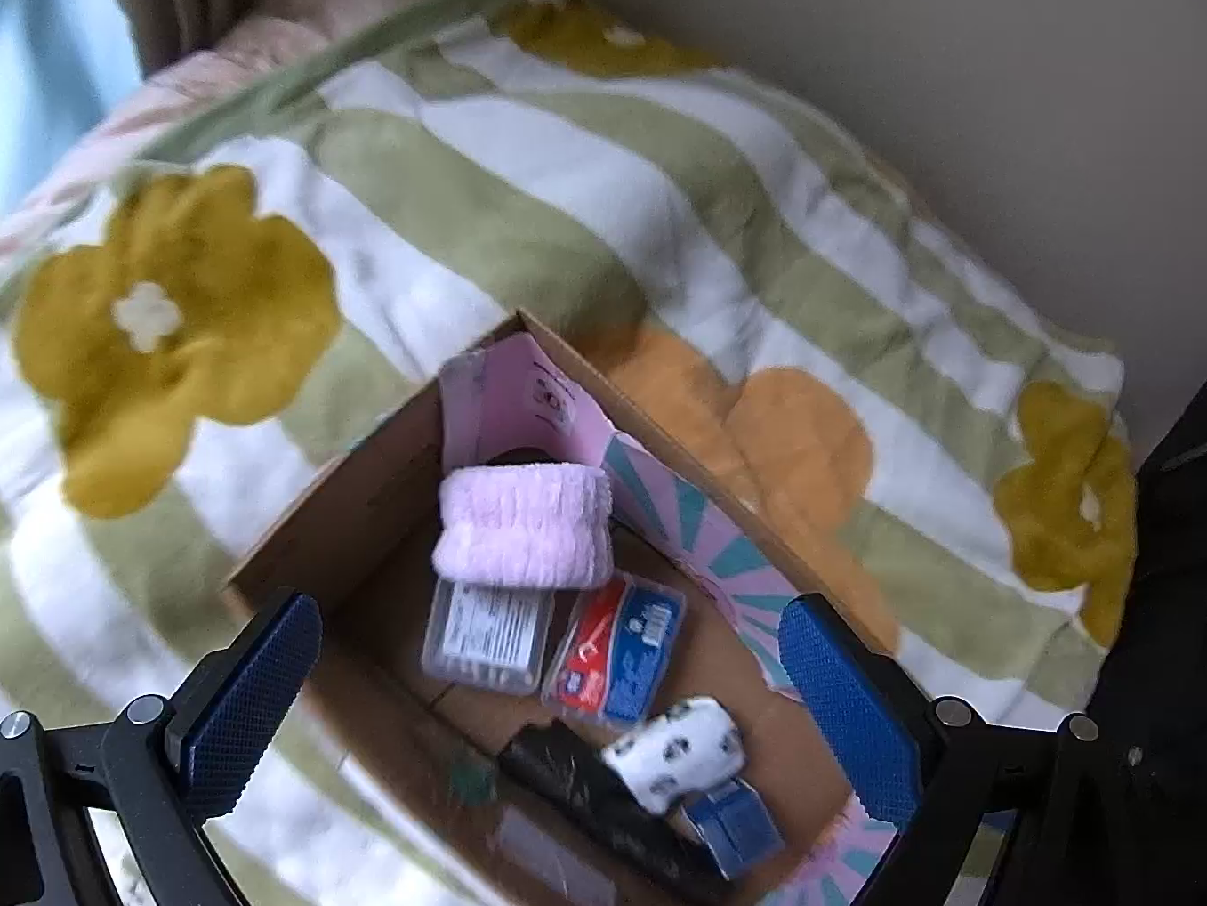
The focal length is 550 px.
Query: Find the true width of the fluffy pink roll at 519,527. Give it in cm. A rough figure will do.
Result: Roughly 7 cm.
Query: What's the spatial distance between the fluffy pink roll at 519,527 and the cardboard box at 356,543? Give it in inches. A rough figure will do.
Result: About 3 in, straight-line.
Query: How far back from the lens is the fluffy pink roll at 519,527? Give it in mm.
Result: Approximately 221 mm.
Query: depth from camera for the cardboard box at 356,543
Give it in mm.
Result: The depth is 243 mm.
